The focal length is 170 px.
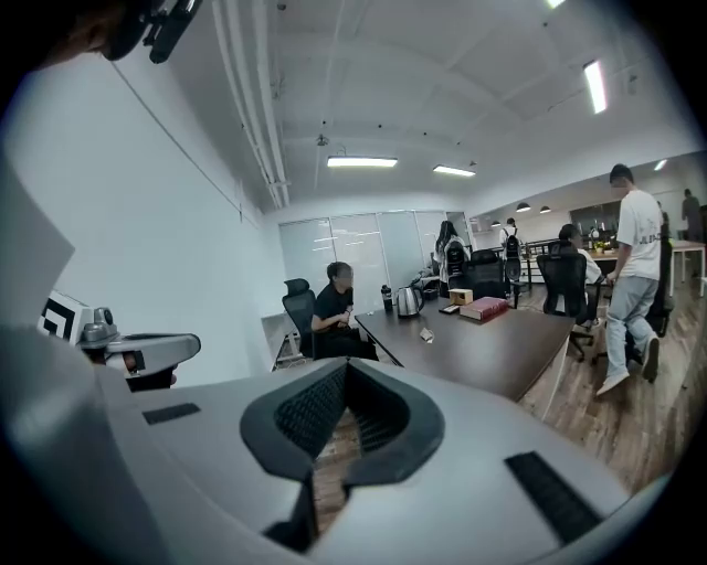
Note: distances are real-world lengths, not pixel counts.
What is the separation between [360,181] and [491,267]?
10.674 feet

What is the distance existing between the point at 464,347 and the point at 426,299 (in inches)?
36.05

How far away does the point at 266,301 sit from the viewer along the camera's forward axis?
2.460m

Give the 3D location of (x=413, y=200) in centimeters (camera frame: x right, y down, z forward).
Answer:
(160.9, -209.0, 394.2)

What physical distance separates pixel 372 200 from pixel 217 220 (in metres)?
3.273

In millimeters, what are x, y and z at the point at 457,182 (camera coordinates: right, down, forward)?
(3232, -2988, 4142)

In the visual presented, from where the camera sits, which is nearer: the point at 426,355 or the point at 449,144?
the point at 426,355

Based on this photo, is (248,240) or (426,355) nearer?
(426,355)

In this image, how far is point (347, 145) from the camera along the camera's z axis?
8.871ft

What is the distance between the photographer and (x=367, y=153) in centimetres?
301.0

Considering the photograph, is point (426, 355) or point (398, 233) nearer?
point (426, 355)

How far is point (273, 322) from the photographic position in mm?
2570

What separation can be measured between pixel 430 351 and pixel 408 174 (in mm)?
4575

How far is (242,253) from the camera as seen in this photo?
1.827 meters

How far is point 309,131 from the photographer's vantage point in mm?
2247

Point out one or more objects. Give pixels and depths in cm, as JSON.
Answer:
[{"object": "tea bag", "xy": [425, 334], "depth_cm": 75.1}, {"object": "kettle", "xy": [408, 300], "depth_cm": 109.6}]

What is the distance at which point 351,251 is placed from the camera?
142.00 inches

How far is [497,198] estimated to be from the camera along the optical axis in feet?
10.622
